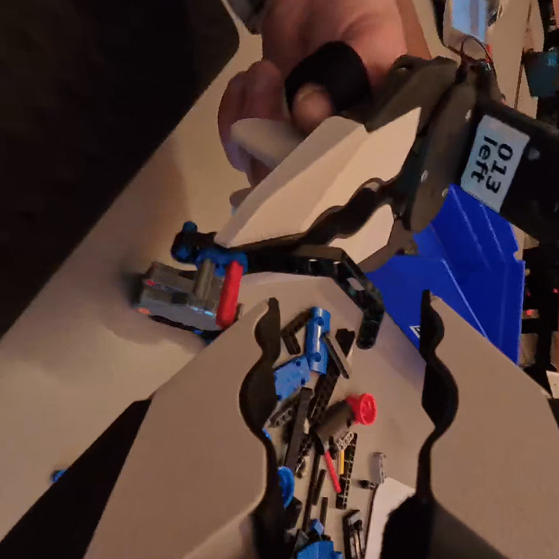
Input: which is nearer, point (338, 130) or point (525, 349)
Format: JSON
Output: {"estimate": "point (338, 130)"}
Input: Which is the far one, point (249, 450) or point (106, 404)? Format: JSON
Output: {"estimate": "point (106, 404)"}
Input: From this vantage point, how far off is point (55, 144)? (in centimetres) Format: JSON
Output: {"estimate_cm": 24.9}
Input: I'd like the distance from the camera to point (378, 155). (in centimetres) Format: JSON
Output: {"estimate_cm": 17.8}
